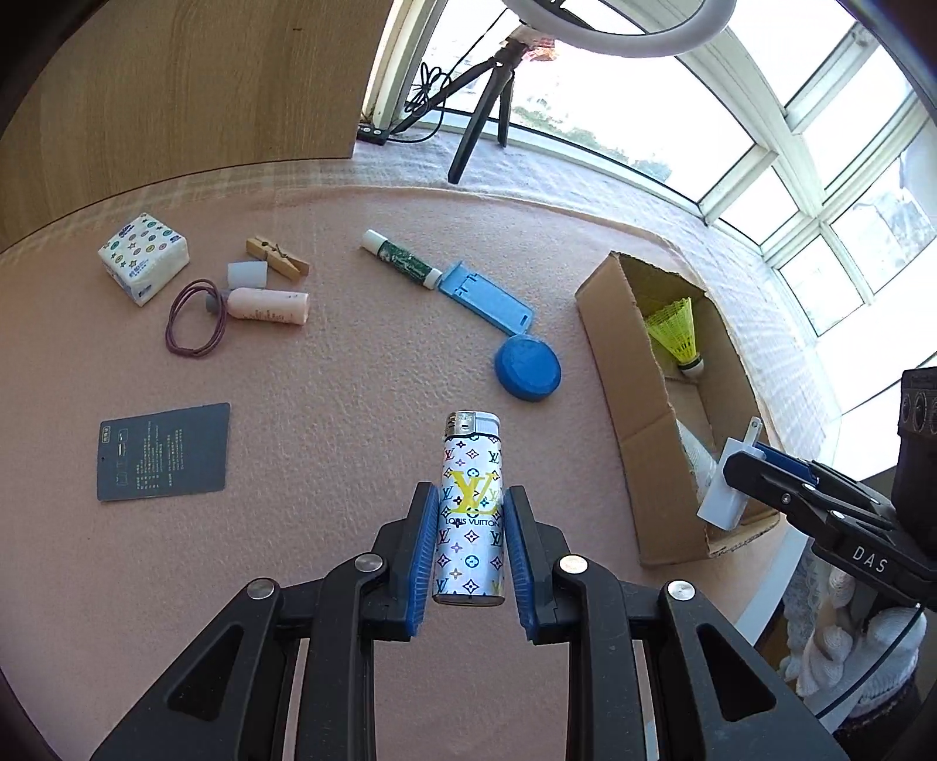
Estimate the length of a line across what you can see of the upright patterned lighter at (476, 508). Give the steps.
Real size ≈ 2.0 cm
Opposite edges: (439, 508), (502, 508)
Size in pixels = 502 − 439 = 63 px
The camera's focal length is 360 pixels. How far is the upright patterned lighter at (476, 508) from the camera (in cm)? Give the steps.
Depth = focal length × real size / size in pixels = 360 × 2.0 / 63 = 11.4 cm
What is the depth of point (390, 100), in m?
0.340
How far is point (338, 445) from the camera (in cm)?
20.1
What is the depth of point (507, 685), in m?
0.168
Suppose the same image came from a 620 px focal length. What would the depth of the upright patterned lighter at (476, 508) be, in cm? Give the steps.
Depth = focal length × real size / size in pixels = 620 × 2.0 / 63 = 19.7 cm
